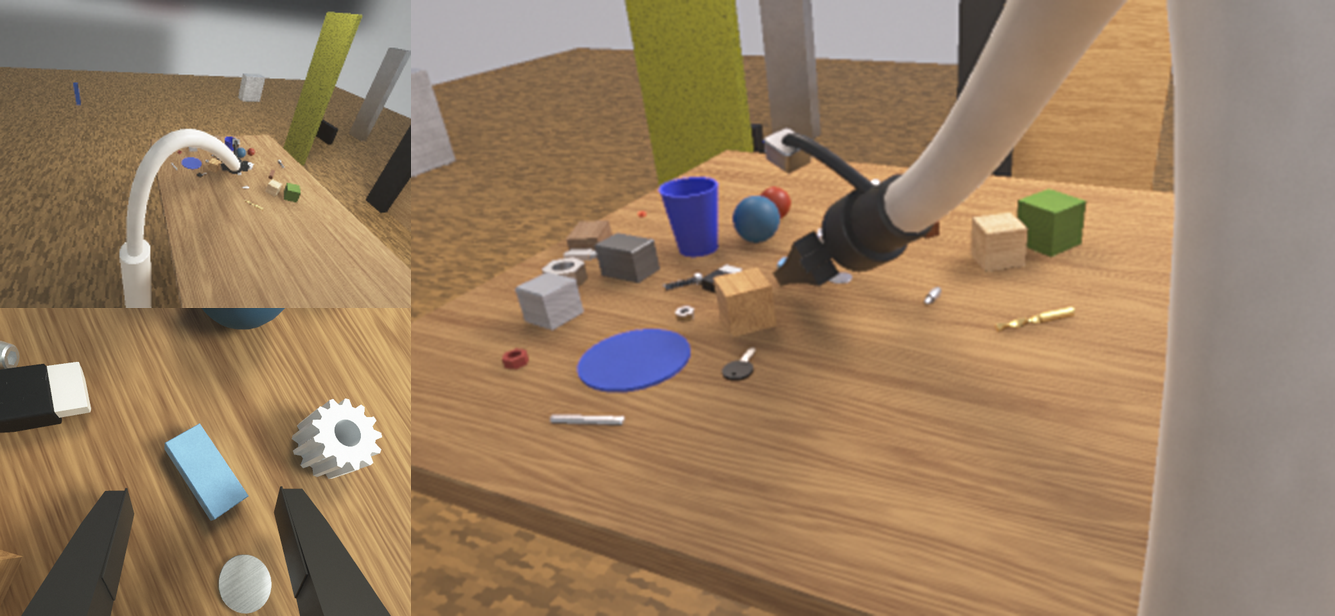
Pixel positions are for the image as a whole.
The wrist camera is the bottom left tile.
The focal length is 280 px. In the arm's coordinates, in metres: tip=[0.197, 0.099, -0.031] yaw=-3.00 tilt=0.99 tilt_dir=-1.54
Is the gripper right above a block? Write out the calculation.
Block: at (205, 471)
Where the gripper would land if it went straight down: (199, 504)
Offset right in the image ≈ 0.001 m
Offset up in the image ≈ 0.014 m
Image right, in the arm's axes = (cos(yaw), sin(yaw)) = (cos(-3.00), sin(-3.00)) = (-0.990, -0.141)
Image up, in the arm's axes = (-sin(yaw), cos(yaw)) = (0.141, -0.990)
Move = offset right × image right + offset up × image up = 0.001 × (-0.990, -0.141) + 0.014 × (0.141, -0.990) = (0.001, -0.014) m
New position = tip + move = (0.197, 0.099) + (0.001, -0.014) = (0.198, 0.085) m
Length of the move = √(0.001² + (-0.014)²) = 0.014 m
Lined up (within 0.02 m)? 0.014 < 0.02, so yes
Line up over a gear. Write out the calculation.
Gear: at (327, 444)
Where the gripper would land if it went straight down: (199, 504)
Offset right in the image ≈ 0.057 m
Offset up in the image ≈ 0.025 m
Image right, in the arm's axes = (cos(yaw), sin(yaw)) = (cos(-3.00), sin(-3.00)) = (-0.990, -0.141)
Image up, in the arm's axes = (-sin(yaw), cos(yaw)) = (0.141, -0.990)
Move = offset right × image right + offset up × image up = 0.057 × (-0.990, -0.141) + 0.025 × (0.141, -0.990) = (-0.053, -0.033) m
New position = tip + move = (0.197, 0.099) + (-0.053, -0.033) = (0.144, 0.066) m
Length of the move = √((-0.053)² + (-0.033)²) = 0.062 m
Lined up to begin with (within 0.02 m)? 0.062 ≥ 0.02, so no
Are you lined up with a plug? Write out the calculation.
Plug: at (41, 395)
Where the gripper would land if it went straight down: (199, 504)
Offset right in the image ≈ -0.071 m
Offset up in the image ≈ 0.046 m
Image right, in the arm's axes = (cos(yaw), sin(yaw)) = (cos(-3.00), sin(-3.00)) = (-0.990, -0.141)
Image up, in the arm's axes = (-sin(yaw), cos(yaw)) = (0.141, -0.990)
Move = offset right × image right + offset up × image up = -0.071 × (-0.990, -0.141) + 0.046 × (0.141, -0.990) = (0.077, -0.036) m
New position = tip + move = (0.197, 0.099) + (0.077, -0.036) = (0.274, 0.063) m
Length of the move = √(0.077² + (-0.036)²) = 0.085 m
Lined up (within 0.02 m)? 0.085 ≥ 0.02, so no
